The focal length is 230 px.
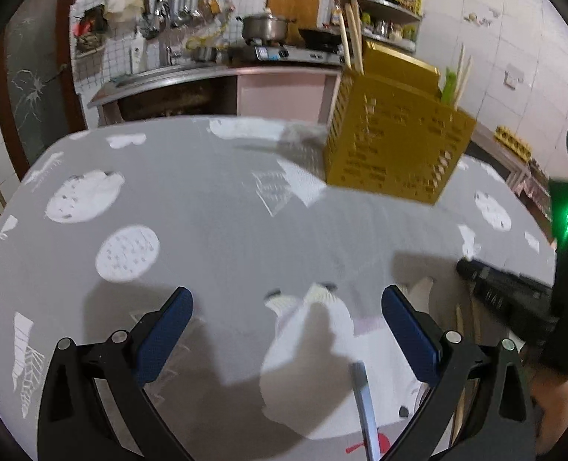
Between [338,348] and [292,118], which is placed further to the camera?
[292,118]

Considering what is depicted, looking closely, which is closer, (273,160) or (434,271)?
(434,271)

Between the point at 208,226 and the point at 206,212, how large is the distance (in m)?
0.017

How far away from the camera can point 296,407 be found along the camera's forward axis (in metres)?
0.105

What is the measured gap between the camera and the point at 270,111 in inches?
41.10

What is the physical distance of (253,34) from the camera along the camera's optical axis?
0.836 meters

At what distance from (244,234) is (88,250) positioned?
0.486ft

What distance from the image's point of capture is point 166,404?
9.4cm

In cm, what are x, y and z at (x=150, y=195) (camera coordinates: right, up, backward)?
(-13.6, 3.5, -20.4)

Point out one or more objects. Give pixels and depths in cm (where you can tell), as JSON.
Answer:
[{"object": "pot", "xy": [264, 25]}, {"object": "pale blue utensil handle", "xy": [364, 404], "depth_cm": 10.6}, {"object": "yellow slotted utensil holder", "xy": [394, 151], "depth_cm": 21.1}]

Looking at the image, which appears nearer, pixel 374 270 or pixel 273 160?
pixel 374 270

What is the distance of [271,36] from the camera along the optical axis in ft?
2.778

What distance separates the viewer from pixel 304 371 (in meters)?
0.121

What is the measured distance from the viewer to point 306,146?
0.976 ft

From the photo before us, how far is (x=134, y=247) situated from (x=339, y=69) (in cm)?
132.4

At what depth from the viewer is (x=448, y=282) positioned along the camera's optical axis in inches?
6.84

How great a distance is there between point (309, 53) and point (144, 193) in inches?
45.69

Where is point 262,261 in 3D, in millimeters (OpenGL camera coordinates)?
(-16, -24, -173)
